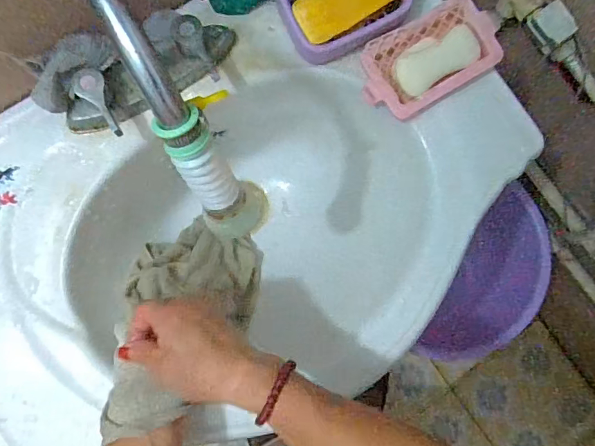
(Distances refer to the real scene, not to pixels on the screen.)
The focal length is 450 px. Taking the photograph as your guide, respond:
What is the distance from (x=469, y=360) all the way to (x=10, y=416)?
3.111 ft

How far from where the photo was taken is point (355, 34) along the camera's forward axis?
44.1 centimetres

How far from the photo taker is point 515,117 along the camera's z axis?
463mm

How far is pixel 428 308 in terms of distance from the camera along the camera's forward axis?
44.6cm

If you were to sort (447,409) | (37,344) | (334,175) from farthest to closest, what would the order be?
(447,409)
(334,175)
(37,344)

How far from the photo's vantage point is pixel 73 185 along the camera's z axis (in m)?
0.439

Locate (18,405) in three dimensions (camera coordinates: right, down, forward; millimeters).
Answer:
(-255, 166, 413)

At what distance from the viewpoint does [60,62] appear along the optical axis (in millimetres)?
386

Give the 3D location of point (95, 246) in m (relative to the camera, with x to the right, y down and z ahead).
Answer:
(-0.208, 0.024, 0.463)

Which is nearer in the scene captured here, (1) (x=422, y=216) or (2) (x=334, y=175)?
(1) (x=422, y=216)

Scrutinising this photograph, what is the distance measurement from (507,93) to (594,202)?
39.2 cm

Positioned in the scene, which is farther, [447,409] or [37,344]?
[447,409]

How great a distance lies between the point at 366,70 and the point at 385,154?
10.3 centimetres

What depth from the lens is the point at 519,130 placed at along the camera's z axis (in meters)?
0.462

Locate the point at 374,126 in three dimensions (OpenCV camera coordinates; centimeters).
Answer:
(8.8, -11.0, 51.6)

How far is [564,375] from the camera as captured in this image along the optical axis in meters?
1.054

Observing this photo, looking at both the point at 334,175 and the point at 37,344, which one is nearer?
the point at 37,344

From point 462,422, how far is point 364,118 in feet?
3.215

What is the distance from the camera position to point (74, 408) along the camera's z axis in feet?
1.377

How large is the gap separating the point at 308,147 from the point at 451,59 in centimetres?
19.3

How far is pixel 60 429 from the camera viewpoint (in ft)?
1.359

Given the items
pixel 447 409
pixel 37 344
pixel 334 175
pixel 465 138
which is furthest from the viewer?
pixel 447 409

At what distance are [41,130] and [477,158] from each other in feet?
1.444
